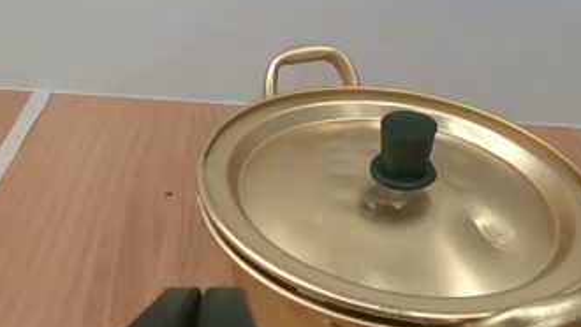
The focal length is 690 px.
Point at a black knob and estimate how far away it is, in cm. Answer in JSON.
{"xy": [405, 152], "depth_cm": 27.4}
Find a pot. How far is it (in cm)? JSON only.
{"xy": [407, 257], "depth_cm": 24.7}
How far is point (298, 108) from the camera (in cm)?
33.9
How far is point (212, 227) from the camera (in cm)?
25.9
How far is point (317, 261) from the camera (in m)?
0.24
